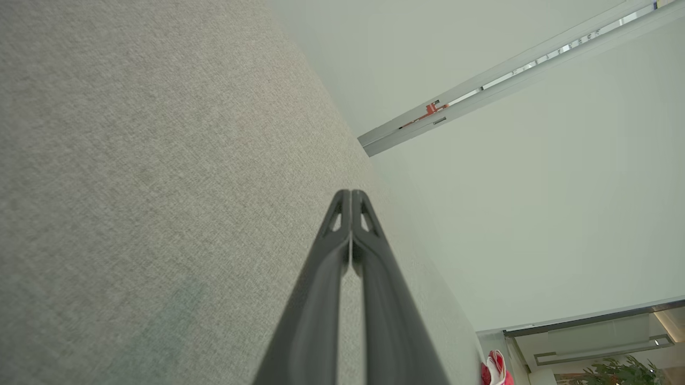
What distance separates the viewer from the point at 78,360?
0.098 metres

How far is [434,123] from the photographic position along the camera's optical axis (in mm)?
716

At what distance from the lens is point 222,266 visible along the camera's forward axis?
0.158 meters

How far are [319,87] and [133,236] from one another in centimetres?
31.4

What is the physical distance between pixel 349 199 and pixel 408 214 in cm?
82.5

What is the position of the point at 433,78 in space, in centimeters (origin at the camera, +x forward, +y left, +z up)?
(65.5, -23.1, 26.8)

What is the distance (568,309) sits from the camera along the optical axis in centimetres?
96.5

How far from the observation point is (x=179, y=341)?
128 millimetres

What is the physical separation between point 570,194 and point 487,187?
0.230 m

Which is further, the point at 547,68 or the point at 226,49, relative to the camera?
the point at 547,68

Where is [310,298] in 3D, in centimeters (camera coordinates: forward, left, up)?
(6.1, 0.7, -2.7)

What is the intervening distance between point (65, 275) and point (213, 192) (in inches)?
3.21

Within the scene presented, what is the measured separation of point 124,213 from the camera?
127 mm

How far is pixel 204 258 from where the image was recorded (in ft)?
0.497

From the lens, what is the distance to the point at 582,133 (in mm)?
647

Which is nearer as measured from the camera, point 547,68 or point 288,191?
point 288,191

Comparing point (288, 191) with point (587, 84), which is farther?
point (587, 84)
